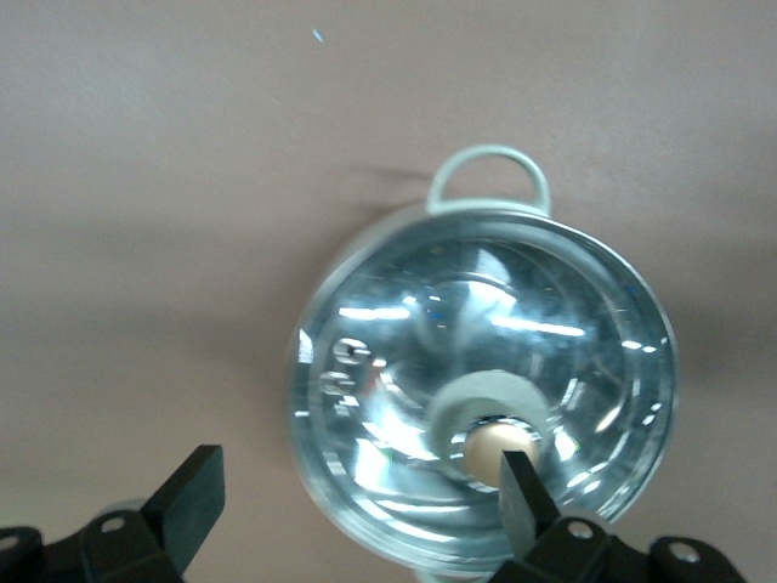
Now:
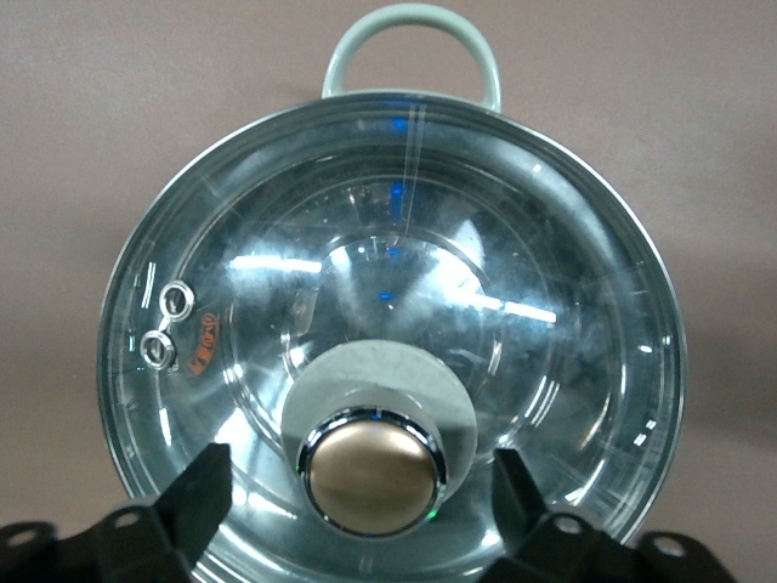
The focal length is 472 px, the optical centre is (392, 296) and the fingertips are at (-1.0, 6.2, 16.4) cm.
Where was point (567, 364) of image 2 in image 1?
[589, 367]
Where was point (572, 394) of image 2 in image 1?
[595, 388]
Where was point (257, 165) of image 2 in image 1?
[378, 256]
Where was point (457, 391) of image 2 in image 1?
[538, 401]
